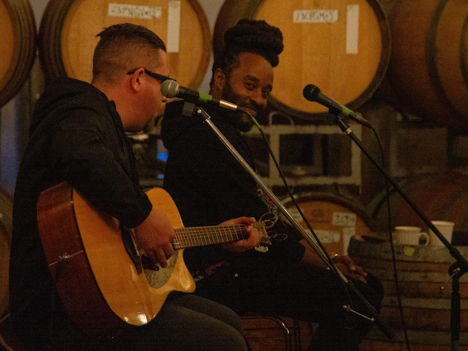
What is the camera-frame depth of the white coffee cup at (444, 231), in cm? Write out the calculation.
Opposite edges: (441, 220), (441, 246)
Real size across the line of sight ≈ 11.3 cm
Apparent size = 246 - 220 = 26 px
Focal length ≈ 1210 px
Depth = focal length · real size / apparent size = 1210 · 11.3 / 26 = 525.9 cm
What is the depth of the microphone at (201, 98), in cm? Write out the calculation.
Opposite edges: (160, 90), (247, 109)
Real size across the line of sight ≈ 27.4 cm
Apparent size = √((247 - 160)² + (109 - 90)²) = 89 px
Depth = focal length · real size / apparent size = 1210 · 27.4 / 89 = 372.5 cm
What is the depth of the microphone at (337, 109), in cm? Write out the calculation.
Opposite edges: (305, 86), (371, 127)
Real size across the line of sight ≈ 25.7 cm
Apparent size = √((371 - 305)² + (127 - 86)²) = 78 px
Depth = focal length · real size / apparent size = 1210 · 25.7 / 78 = 398.7 cm
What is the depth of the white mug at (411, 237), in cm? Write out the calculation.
Opposite edges: (394, 235), (429, 236)
Real size across the line of sight ≈ 15.0 cm
Apparent size = √((429 - 394)² + (236 - 235)²) = 35 px
Depth = focal length · real size / apparent size = 1210 · 15.0 / 35 = 518.6 cm
